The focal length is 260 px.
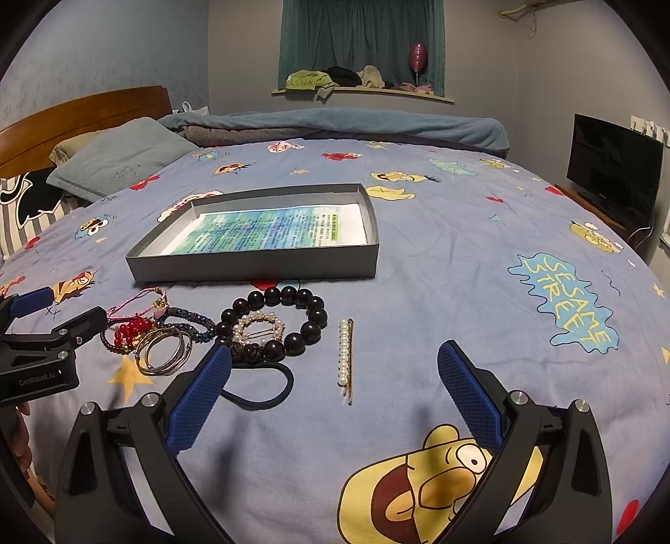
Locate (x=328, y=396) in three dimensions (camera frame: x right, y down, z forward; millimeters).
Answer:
(-2, 74, 144)

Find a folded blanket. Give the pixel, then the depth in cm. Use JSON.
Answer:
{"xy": [335, 123], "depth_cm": 104.5}

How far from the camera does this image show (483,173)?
0.621 m

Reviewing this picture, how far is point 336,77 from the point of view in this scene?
1.830 meters

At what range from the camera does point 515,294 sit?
0.209 m

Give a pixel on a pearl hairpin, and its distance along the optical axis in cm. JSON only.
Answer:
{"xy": [346, 353], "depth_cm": 17.1}

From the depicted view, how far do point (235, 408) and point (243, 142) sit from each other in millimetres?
1230

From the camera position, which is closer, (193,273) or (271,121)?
(193,273)

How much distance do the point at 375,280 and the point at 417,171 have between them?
47.8 centimetres

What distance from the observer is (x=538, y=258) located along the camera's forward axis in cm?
25.4

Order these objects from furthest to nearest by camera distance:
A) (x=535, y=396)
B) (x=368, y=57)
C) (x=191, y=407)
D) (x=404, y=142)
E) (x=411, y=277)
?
(x=368, y=57)
(x=404, y=142)
(x=411, y=277)
(x=535, y=396)
(x=191, y=407)

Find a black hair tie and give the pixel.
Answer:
(268, 386)

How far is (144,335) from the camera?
18.4 cm

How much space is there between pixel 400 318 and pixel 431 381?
2.45 inches

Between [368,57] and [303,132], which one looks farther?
[368,57]

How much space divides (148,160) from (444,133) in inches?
50.16

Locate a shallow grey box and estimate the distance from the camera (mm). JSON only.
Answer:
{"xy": [259, 268], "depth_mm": 240}

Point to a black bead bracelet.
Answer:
(272,318)

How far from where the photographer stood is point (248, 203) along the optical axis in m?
0.396

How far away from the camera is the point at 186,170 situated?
28.39 inches

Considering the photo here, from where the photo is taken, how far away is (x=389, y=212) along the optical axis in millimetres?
372

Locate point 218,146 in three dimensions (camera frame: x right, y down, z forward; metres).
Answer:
(-0.557, -0.631, 1.075)

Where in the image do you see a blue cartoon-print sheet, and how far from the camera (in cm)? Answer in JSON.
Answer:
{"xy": [460, 250], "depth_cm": 27.7}
